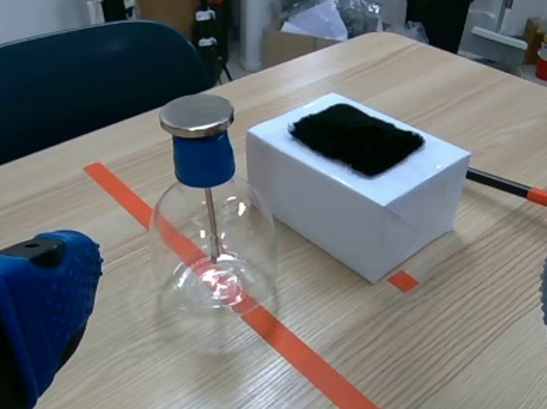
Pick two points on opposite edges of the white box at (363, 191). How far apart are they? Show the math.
Physical size ≈ 19.4 cm
Endpoints: (248, 139), (449, 230)
Size in the image = √((449 − 248)² + (230 − 139)²) = 221 px
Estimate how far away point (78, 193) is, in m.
0.547
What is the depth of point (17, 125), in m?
0.625
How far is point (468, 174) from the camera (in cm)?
53.6
